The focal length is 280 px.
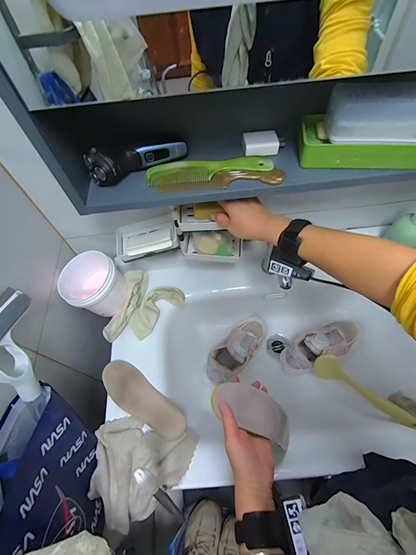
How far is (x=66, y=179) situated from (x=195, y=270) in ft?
1.29

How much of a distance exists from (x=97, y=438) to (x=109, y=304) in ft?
0.86

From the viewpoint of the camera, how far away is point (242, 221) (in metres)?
0.46

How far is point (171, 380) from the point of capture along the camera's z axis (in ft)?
2.03

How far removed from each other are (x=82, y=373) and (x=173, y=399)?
23.5 cm

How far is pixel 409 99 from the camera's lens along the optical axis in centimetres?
35.1

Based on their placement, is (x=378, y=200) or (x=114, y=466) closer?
(x=114, y=466)

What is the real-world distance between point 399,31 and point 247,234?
0.75 m

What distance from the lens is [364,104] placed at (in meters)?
0.35

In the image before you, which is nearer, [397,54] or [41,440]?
[41,440]

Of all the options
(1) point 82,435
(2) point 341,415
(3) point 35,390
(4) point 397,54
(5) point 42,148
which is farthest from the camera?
(4) point 397,54

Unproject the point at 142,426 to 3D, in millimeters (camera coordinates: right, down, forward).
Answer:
(-127, 290, 541)

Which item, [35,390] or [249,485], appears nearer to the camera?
[249,485]

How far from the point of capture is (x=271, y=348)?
732 mm

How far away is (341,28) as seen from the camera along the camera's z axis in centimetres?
46.2

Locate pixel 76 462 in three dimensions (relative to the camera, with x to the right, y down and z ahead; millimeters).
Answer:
(-219, 310, 466)

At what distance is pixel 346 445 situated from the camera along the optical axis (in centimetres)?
52.6

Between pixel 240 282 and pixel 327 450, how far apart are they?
39.4 cm

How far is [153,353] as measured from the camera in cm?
63.5

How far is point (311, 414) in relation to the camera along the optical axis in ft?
1.99

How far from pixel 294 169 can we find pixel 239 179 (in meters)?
0.09

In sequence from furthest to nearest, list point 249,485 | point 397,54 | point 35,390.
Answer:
point 397,54
point 35,390
point 249,485

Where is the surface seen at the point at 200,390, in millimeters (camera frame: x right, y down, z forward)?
(-17, 267, 659)
